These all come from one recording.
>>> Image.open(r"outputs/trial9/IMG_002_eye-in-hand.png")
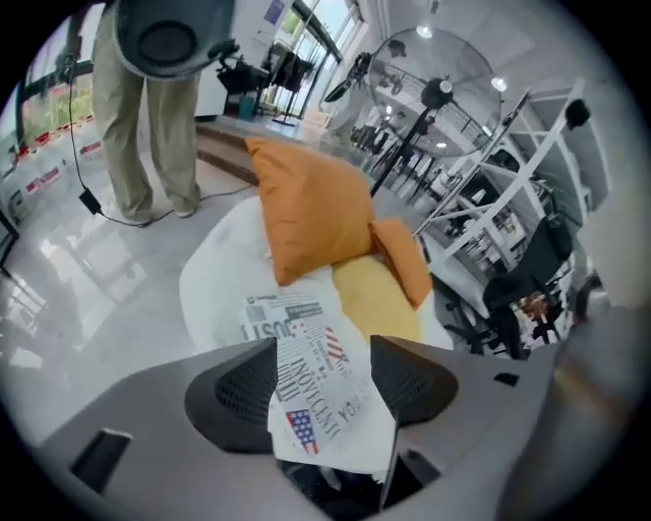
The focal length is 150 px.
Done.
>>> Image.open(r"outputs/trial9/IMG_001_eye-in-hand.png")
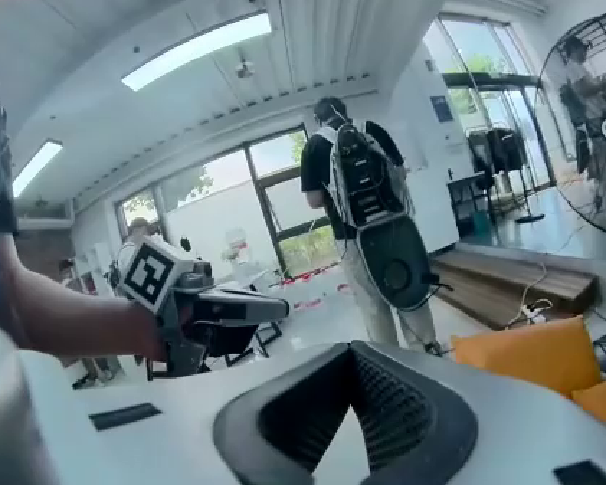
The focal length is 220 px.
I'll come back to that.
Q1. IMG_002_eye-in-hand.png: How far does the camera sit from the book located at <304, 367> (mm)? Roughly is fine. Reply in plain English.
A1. The camera is 231 millimeters from the book located at <304, 367>.

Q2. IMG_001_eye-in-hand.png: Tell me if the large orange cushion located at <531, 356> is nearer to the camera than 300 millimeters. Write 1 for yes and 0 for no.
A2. 0

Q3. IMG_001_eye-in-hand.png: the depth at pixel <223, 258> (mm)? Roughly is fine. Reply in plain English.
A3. Maybe 2462 millimeters.

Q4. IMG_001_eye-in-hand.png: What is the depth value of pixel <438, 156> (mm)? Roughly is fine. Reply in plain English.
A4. Pixel <438, 156> sits about 2766 millimeters away.

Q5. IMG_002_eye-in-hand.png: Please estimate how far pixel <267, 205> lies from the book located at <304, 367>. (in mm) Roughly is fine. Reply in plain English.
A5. Looks like 347 millimeters.

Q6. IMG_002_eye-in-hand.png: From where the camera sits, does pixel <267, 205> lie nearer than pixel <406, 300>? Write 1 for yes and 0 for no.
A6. 1

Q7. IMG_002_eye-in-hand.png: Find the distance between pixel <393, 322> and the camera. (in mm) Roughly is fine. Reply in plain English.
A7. It's about 426 millimeters away.

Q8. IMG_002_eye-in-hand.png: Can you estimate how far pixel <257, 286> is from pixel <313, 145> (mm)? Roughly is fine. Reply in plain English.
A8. Looks like 1794 millimeters.

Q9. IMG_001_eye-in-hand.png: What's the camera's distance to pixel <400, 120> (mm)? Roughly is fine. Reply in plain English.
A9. It's roughly 2794 millimeters from the lens.

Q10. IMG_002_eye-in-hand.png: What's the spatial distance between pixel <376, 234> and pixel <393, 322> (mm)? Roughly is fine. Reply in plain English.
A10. It comes to 296 millimeters.

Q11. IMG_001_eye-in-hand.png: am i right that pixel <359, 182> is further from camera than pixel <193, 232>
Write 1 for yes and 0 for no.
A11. 0

